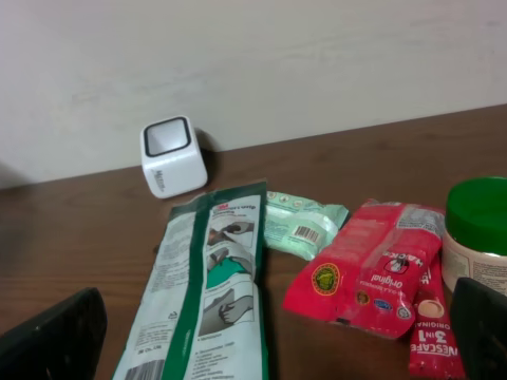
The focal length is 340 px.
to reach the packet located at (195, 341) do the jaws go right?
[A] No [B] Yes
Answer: A
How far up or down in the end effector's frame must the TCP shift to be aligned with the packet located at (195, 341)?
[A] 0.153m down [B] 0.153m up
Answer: A
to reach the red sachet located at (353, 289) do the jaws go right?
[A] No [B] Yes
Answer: B
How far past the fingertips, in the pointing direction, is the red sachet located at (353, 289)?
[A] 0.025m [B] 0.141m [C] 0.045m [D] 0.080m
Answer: B
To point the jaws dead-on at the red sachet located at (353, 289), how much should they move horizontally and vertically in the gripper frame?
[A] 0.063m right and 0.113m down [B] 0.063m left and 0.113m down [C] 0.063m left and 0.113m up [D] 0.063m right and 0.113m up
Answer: A
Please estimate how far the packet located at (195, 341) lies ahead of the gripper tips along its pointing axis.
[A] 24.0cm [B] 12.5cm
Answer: B
